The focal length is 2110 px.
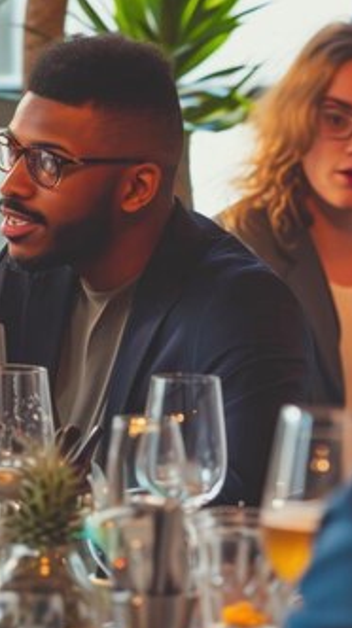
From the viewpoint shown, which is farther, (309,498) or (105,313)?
(105,313)

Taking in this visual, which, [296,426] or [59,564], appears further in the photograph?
[59,564]

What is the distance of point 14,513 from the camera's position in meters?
2.34

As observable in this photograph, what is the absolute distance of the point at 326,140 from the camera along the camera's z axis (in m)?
4.61

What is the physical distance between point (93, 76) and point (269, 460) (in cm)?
78

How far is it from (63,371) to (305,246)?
1203 mm

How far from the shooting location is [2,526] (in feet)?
7.57

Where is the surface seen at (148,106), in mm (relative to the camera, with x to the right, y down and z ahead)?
(-46, -349, 3547)

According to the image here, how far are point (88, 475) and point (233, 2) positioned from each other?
2560mm

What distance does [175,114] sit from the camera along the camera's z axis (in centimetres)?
360

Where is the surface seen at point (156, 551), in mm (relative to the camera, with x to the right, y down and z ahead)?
(-21, 246, 2191)

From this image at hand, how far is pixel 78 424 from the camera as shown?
11.0 ft

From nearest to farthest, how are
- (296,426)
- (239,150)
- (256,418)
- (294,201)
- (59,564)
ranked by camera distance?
1. (296,426)
2. (59,564)
3. (256,418)
4. (294,201)
5. (239,150)

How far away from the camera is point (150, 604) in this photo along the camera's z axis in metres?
2.19

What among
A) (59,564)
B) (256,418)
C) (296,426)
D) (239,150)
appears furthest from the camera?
(239,150)

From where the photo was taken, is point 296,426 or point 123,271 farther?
point 123,271

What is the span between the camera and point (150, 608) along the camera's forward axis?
2186mm

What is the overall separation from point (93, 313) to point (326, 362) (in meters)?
1.08

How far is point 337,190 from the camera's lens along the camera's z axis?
180 inches

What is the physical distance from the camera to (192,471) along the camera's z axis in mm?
2424

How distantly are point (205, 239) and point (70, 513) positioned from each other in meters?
1.26

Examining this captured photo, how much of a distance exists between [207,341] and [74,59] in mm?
560

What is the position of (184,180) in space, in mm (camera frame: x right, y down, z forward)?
(19, -302, 4768)
